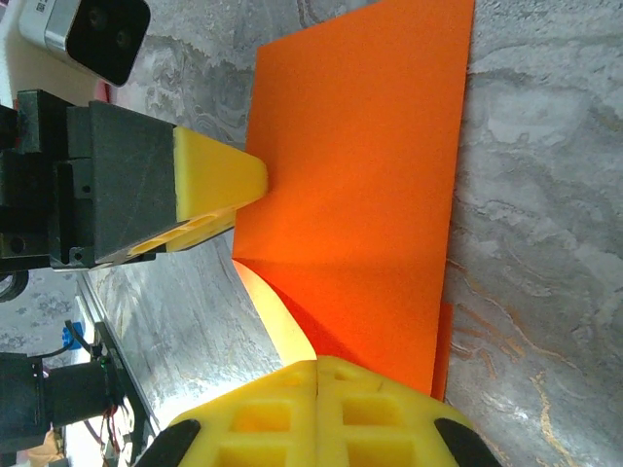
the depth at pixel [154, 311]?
It's about 34.8 centimeters away.
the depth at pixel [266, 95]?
It's about 18.0 centimeters away.
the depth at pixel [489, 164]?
It's about 11.2 centimeters away.
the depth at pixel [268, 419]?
It's about 7.2 centimeters away.
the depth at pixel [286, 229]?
It's about 16.6 centimeters away.
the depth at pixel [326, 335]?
It's about 14.7 centimeters away.
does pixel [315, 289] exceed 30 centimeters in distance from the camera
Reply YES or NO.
NO.
